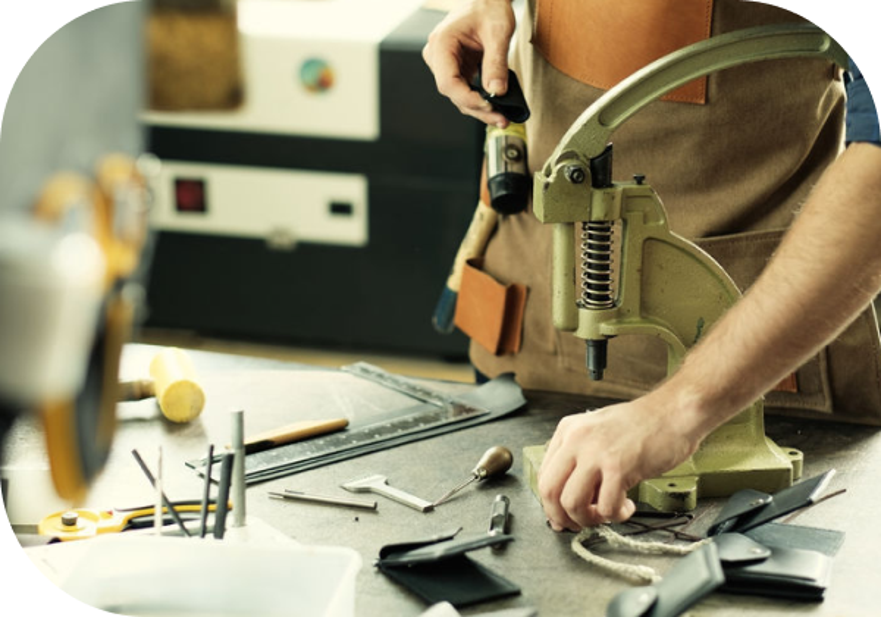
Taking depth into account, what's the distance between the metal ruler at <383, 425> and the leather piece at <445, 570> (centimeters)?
32.3 centimeters.

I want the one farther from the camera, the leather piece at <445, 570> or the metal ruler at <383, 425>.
The metal ruler.

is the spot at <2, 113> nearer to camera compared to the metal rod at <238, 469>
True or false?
True.

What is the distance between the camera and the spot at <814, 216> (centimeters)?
141.3 centimeters.

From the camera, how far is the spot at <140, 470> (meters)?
1.562 meters.

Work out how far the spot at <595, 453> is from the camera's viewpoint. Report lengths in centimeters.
142.7 centimeters.

